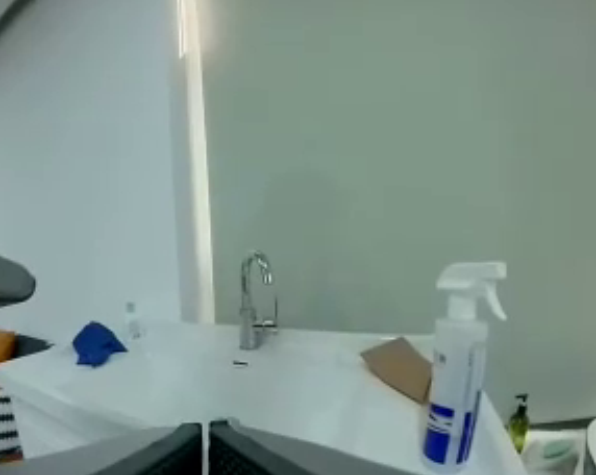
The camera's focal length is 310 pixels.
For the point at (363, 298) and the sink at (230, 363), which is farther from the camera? The point at (363, 298)
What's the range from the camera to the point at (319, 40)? Approx. 1000 mm
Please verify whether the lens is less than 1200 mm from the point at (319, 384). Yes
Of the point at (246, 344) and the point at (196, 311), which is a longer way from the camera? The point at (196, 311)
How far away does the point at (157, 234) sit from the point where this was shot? Approx. 952 mm
